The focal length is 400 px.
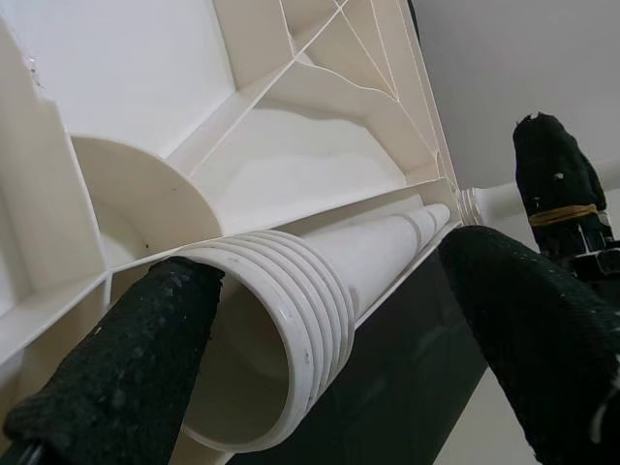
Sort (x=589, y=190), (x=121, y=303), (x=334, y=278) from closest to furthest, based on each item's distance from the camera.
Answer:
(x=121, y=303)
(x=334, y=278)
(x=589, y=190)

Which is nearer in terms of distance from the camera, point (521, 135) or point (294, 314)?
point (294, 314)

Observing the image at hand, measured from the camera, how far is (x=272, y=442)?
84 millimetres

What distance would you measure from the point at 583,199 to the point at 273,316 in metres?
0.196

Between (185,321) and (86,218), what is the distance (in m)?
0.034

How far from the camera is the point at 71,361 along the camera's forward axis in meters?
0.058

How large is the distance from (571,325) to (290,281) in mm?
52

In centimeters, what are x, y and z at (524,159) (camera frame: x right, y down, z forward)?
(11.6, -4.1, 21.9)

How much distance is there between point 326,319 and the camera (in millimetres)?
91

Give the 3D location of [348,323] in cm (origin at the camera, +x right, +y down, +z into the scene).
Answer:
(0.8, 2.3, 10.2)

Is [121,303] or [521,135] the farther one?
[521,135]

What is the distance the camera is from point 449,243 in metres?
0.099

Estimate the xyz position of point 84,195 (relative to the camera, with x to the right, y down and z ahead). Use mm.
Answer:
(-50, -8, 84)

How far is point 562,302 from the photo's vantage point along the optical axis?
0.211 feet

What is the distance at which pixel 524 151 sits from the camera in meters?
0.219

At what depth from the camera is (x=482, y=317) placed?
0.275 feet

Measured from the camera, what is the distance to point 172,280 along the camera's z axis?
2.98 inches

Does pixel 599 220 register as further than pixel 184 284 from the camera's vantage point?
Yes

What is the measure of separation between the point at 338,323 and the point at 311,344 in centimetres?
1.3

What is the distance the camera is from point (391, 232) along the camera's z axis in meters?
0.194

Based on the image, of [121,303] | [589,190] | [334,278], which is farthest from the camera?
[589,190]

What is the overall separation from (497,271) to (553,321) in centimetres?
1.7

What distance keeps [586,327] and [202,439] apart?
7.6 centimetres
